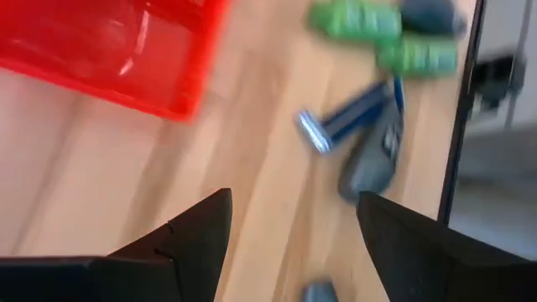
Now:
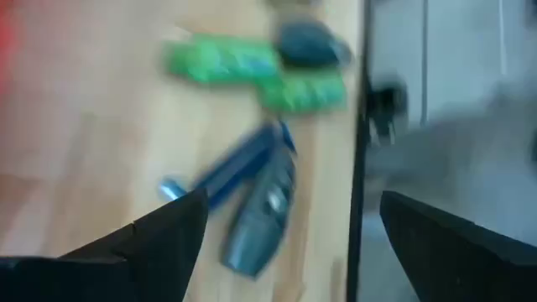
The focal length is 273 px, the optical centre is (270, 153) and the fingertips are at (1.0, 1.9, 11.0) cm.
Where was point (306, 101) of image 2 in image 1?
[420, 64]
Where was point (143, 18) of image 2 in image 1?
out of view
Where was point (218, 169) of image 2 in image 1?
[341, 111]
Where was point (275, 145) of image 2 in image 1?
[389, 99]
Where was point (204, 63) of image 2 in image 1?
[341, 18]
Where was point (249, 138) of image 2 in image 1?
[368, 89]
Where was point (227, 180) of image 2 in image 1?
[349, 122]
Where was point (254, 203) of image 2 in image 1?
[373, 143]
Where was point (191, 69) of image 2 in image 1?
[329, 23]
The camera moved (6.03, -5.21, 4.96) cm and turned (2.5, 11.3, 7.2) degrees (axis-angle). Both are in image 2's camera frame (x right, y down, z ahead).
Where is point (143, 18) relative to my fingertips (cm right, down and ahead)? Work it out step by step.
In image 1: out of view, so can't triangulate
Estimated depth ≈ 24.9 cm
Right of the camera ≈ -11.8 cm
Down from the camera ≈ -12.5 cm
Offset = (right, down, depth) − fingertips = (-11.8, -12.5, 24.9) − (1.0, 1.9, 11.0) = (-12.8, -14.4, 13.9) cm
Would closing now pinch that exact spot? no
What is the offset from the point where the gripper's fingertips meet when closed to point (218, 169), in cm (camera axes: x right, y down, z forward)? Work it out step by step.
In image 1: (341, 111)
Lens distortion: small
Without the rotation = (341, 111) rotated by (-2.5, -11.3, -7.2) degrees = (281, 119)
Disparity in x = 281 − 218 = 63 px
Pixels from centre = 281 − 270 = 11 px
Depth = (focal length × move right − pixels from centre × move ahead) / disparity = (273 × 6.03 − 11 × 4.96) / 63 = (1646.19 − 54.56) / 63 = 1591.63 / 63 = 25.3 cm
Right of the camera = (x − centre x) × depth / focal length = (218 − 270) × 25.3 / 273 = -4.8 cm
Down from the camera = (y − centre y) × depth / focal length = (169 − 153) × 25.3 / 273 = 1.5 cm
Offset = (right, down, depth) − fingertips = (-4.8, 1.5, 25.3) − (1.0, 1.9, 11.0) = (-5.8, -0.4, 14.3) cm
Would closing now pinch that exact spot? no
